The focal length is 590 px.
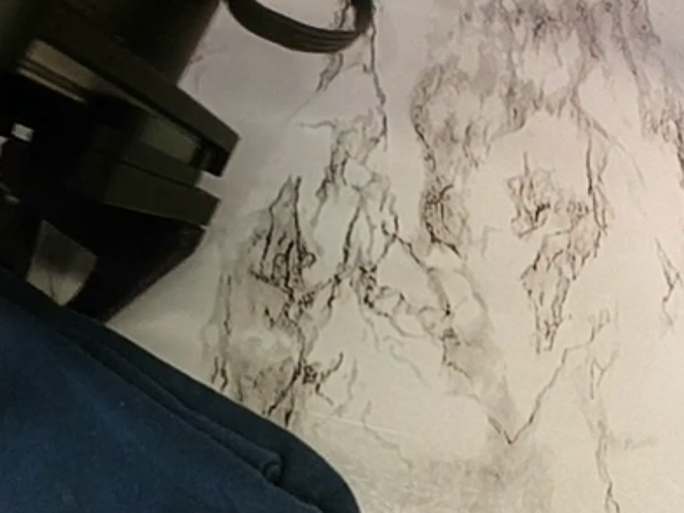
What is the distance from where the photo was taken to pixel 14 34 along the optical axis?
6.6 cm

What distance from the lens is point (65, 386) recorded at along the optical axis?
149 mm

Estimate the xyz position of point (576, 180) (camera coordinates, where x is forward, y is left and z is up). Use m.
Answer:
(0.216, -0.091, 0.029)

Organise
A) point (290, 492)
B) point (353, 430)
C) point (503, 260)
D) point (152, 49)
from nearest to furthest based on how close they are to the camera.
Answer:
point (152, 49)
point (290, 492)
point (353, 430)
point (503, 260)

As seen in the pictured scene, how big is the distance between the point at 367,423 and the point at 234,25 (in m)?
0.16

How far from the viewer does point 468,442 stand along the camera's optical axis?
17.2 cm

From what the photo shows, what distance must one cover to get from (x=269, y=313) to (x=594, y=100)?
0.17 m

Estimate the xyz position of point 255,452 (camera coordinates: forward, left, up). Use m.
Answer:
(0.140, 0.021, -0.049)

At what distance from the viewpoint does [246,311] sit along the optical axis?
178 millimetres

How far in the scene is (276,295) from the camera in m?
0.18

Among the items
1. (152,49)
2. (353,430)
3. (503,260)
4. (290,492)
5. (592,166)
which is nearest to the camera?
(152,49)

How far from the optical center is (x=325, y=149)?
0.673ft

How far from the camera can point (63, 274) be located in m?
0.17

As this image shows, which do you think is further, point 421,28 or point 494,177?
point 421,28

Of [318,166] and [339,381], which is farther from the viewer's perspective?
[318,166]

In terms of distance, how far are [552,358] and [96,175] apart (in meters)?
0.15

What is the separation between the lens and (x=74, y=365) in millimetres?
152

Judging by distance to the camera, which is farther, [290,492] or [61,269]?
[61,269]

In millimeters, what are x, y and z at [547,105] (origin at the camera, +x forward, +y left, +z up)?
(229, -85, 62)

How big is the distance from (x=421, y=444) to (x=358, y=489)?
0.02m

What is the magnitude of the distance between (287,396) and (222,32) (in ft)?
0.48

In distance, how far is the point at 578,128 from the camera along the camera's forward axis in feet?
0.74

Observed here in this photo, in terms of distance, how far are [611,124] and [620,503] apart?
0.15 m
